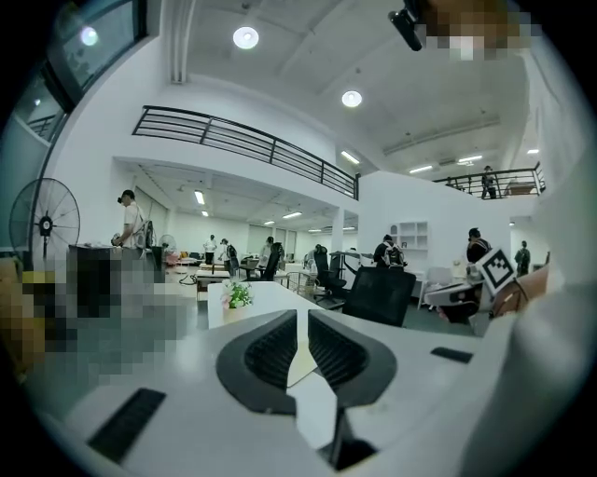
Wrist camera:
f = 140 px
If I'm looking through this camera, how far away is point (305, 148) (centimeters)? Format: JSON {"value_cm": 351.7}
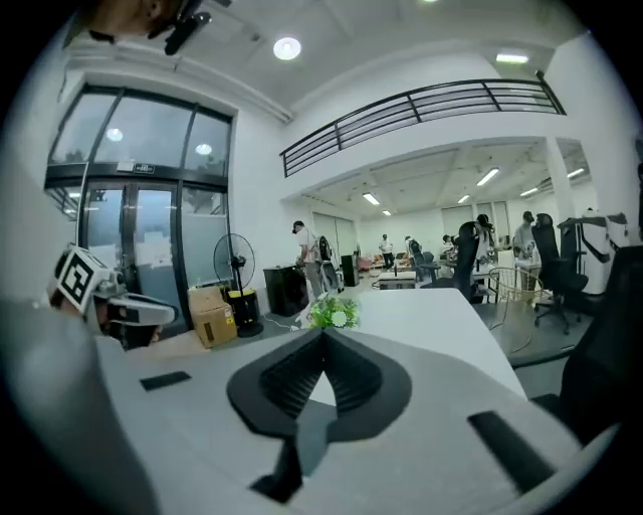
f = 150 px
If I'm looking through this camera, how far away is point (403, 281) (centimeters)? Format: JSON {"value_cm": 220.6}
